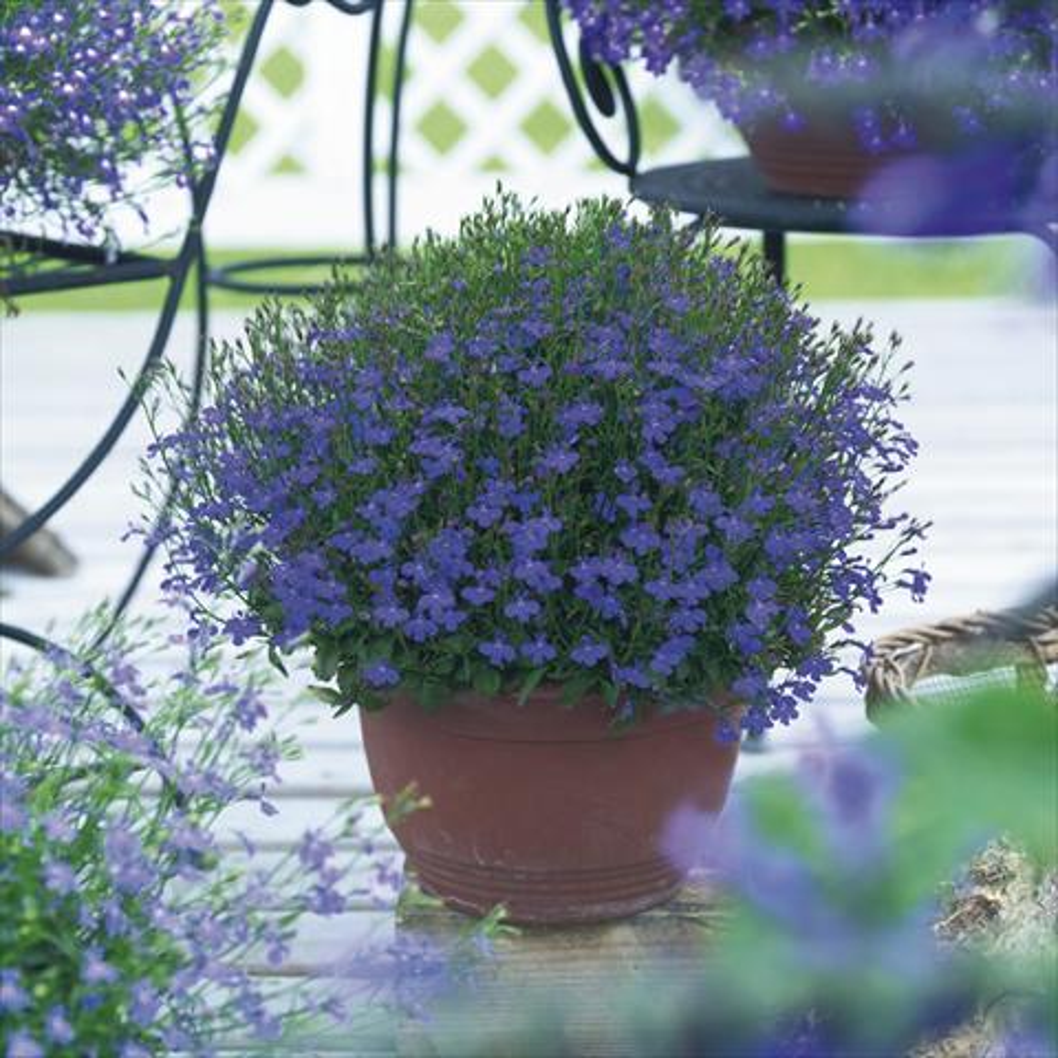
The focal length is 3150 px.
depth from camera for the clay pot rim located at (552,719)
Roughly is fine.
Approximately 1.8 m
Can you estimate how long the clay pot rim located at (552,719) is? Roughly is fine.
Approximately 0.2 m
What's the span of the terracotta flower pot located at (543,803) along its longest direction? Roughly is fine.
Approximately 0.2 m
